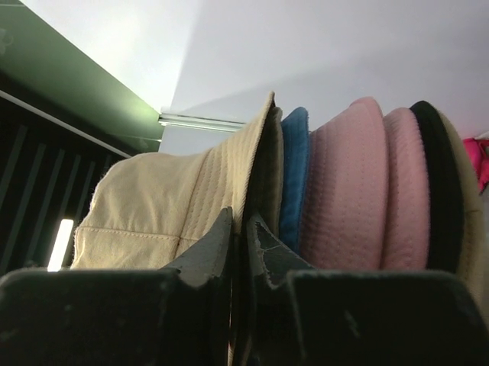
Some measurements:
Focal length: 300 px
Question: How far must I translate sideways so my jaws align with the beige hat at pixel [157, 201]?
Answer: Left by 5.2 centimetres.

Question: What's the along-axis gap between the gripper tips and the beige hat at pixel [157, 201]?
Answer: Roughly 2.6 centimetres.

